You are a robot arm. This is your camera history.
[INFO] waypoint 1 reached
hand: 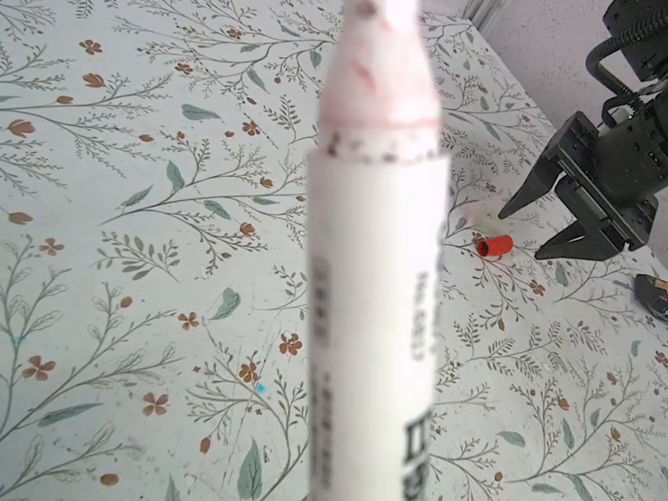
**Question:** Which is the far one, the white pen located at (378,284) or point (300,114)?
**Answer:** Point (300,114).

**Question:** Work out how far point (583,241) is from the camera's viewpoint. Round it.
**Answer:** 40 centimetres.

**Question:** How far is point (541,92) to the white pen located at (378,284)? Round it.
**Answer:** 85 centimetres.

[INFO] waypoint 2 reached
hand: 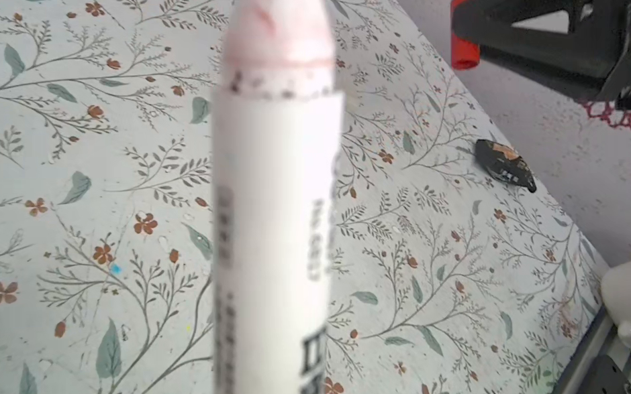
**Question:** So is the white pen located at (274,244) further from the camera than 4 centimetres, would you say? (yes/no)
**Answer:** Yes.

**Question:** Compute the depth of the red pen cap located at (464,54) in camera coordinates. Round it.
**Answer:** 27 centimetres.

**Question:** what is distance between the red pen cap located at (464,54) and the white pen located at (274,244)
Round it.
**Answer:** 24 centimetres.

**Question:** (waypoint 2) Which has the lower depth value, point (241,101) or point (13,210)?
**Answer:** Point (241,101).

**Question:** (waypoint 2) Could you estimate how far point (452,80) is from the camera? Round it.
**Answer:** 68 centimetres.

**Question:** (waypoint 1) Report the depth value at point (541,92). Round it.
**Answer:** 79 centimetres.

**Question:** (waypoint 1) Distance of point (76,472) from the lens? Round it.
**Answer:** 25 centimetres.

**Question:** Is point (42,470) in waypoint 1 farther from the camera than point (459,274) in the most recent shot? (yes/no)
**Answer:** No.

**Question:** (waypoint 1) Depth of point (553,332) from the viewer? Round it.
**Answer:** 46 centimetres.

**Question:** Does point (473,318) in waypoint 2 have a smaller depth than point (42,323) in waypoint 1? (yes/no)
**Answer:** No.

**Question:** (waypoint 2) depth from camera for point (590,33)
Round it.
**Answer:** 23 centimetres.

